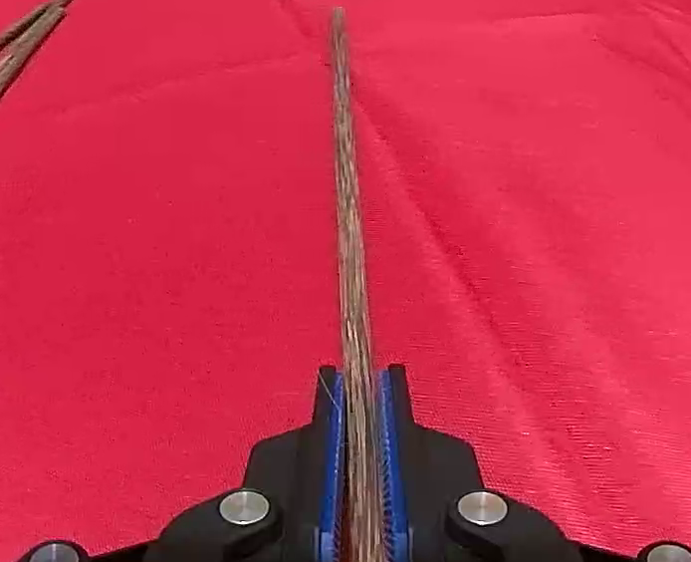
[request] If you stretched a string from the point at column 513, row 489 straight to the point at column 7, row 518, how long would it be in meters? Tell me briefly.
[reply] Around 0.111 m, point to point.
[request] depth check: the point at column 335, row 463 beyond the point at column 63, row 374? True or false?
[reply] false
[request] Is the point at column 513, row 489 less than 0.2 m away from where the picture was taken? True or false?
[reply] true
